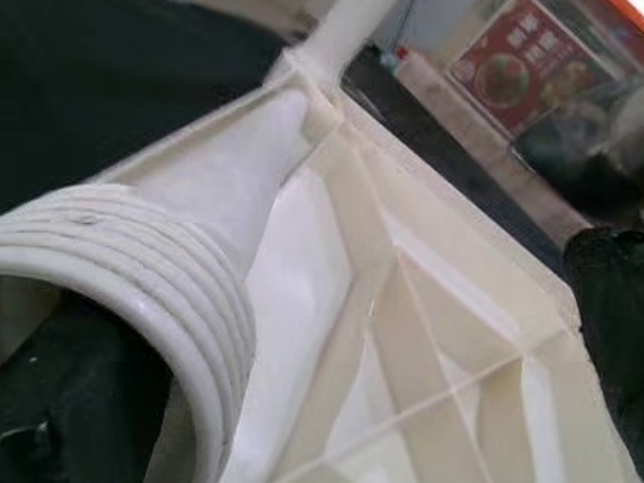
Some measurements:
(1) What's the depth of point (634, 381) in this frame?
(A) 8.0cm (B) 3.1cm (C) 4.9cm (D) 12.9cm
Solution: A
(2) Depth order question: does point (384, 392) come after point (553, 132) going away from the camera?
(A) Yes (B) No
Solution: B
(3) whats closer to the camera point (344, 408) or point (584, 13)
(A) point (344, 408) (B) point (584, 13)
Solution: A
